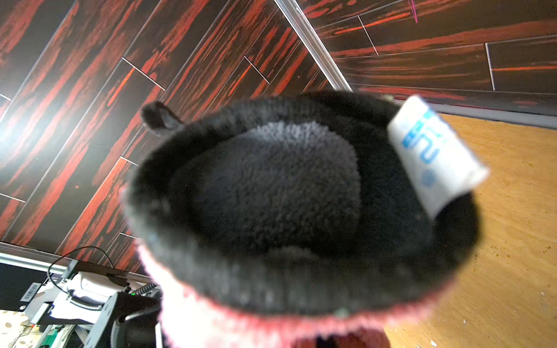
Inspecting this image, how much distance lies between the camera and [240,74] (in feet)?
2.048

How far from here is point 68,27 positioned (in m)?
0.444

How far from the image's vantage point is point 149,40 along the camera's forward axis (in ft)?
1.662

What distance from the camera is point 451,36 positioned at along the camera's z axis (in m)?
0.352

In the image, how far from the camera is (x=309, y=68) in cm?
71.1

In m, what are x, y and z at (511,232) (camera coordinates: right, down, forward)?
(0.366, 0.089, 0.308)

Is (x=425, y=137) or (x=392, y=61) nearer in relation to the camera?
(x=425, y=137)

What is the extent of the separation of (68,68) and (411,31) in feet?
2.560

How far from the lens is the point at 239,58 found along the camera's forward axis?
0.607 meters

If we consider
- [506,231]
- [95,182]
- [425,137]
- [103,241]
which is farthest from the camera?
[103,241]

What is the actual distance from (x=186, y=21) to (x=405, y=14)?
0.526 m

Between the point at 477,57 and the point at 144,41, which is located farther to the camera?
the point at 144,41

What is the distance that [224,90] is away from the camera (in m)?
0.623

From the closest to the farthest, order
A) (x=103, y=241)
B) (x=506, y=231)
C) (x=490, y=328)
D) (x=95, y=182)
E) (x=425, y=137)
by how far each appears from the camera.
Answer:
1. (x=425, y=137)
2. (x=490, y=328)
3. (x=506, y=231)
4. (x=95, y=182)
5. (x=103, y=241)

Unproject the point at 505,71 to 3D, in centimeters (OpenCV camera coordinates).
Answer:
(39.5, -16.6, 34.2)

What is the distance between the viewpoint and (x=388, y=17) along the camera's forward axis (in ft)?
1.325

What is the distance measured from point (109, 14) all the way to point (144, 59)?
0.325ft

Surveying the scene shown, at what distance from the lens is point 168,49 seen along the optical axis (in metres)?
0.530

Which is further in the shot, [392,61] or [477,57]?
[392,61]

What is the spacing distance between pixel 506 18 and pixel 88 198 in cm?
99.2

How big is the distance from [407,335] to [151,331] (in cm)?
38.9

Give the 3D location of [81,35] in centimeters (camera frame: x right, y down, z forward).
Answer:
(-46.8, -30.0, 45.6)

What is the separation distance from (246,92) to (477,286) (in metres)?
0.688
